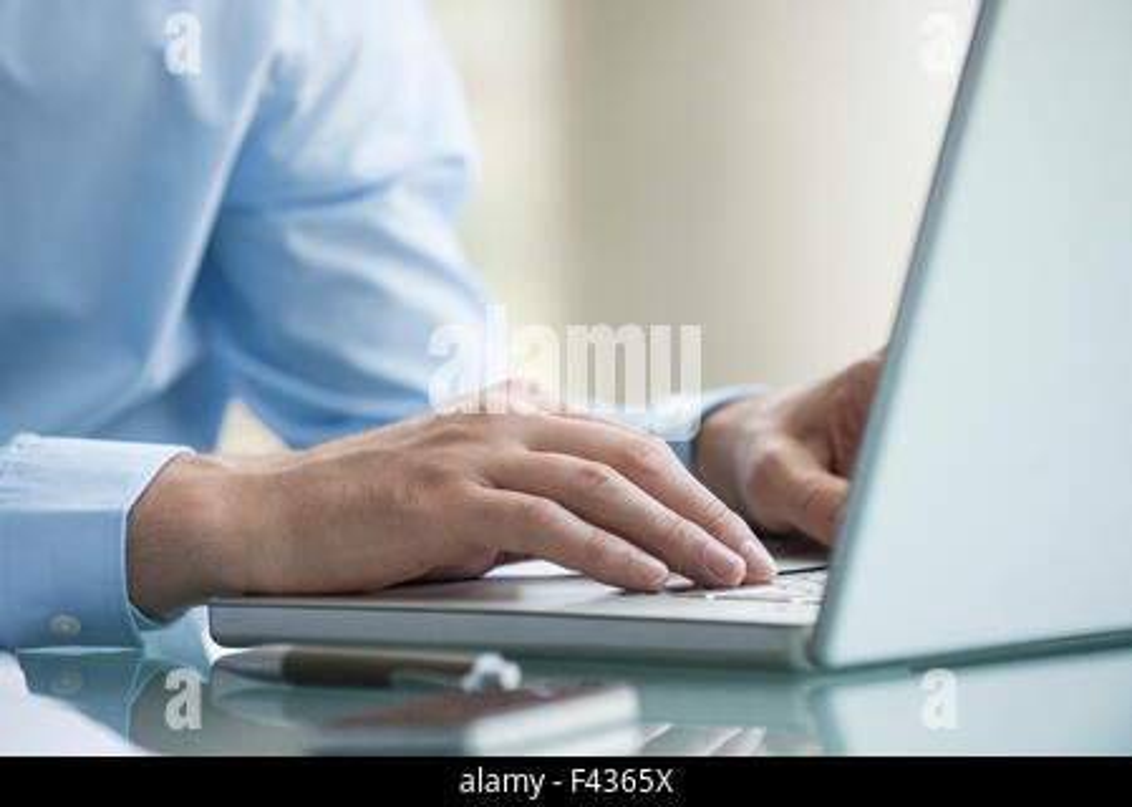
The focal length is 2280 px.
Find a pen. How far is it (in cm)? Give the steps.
Position in the image: (371, 667)
Opposite edges: (215, 664), (520, 672)
Span in the image = √((520 - 215)² + (672 - 664)²) = 305 px
Real span ≈ 10.5 cm
Distance from the camera = focal length · real span / span in the image = 2280 · 10.5 / 305 = 78.5 cm
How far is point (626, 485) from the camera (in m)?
0.900
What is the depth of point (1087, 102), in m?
0.762
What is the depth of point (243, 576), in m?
0.927
